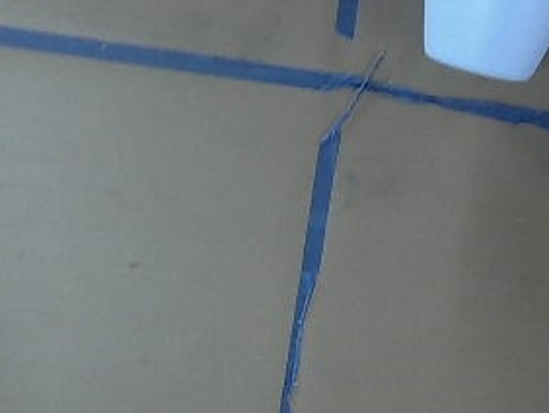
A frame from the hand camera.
Query: If I'm looking through this camera, how far away is the point at column 384, row 143?
Result: About 47 cm.
Query: Along the viewing direction, how far away is the point at column 310, row 172?
Result: About 47 cm.
Query: the depth at the point at column 388, row 86?
Result: About 46 cm.
Query: What's the depth of the point at column 109, row 112 in this frame?
Result: About 47 cm.
